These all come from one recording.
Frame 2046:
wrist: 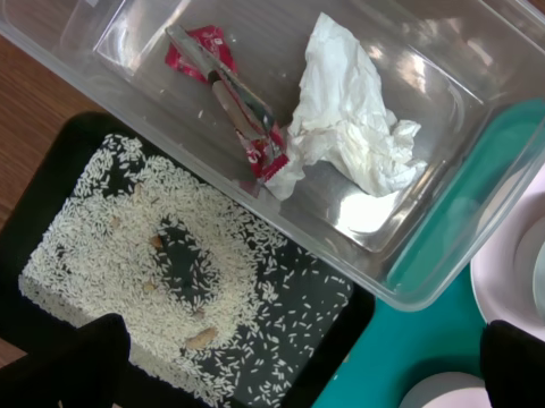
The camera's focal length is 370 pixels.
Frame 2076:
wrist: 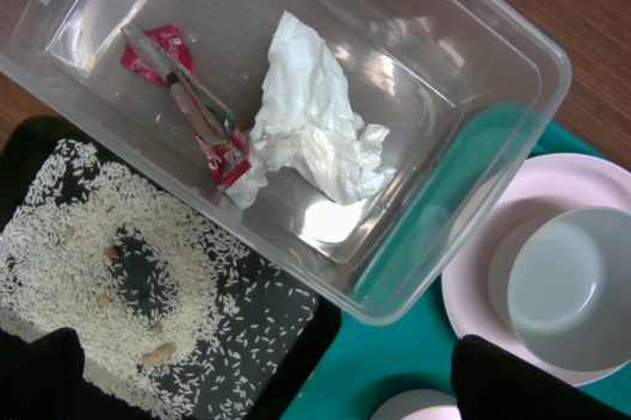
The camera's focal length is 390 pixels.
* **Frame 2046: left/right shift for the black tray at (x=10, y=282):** 0.25 meters to the left
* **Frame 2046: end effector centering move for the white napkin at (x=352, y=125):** 0.03 meters to the right and 0.01 meters up
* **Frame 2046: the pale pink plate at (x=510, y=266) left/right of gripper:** right
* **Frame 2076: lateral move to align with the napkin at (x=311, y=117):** 0.03 meters to the right
